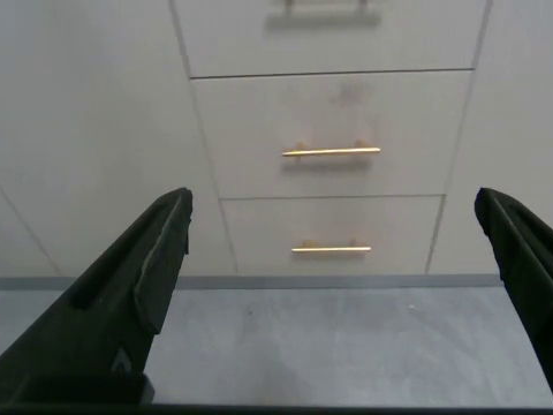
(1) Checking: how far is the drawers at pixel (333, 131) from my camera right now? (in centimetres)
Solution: ~61.7 cm
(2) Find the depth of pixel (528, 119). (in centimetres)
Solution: ~57.4 cm
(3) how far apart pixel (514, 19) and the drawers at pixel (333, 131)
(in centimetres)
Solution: ~29.6 cm
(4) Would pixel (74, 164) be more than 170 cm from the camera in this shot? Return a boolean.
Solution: false
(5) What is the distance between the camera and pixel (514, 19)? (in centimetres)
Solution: ~48.4 cm
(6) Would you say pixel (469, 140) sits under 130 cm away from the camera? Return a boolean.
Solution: true
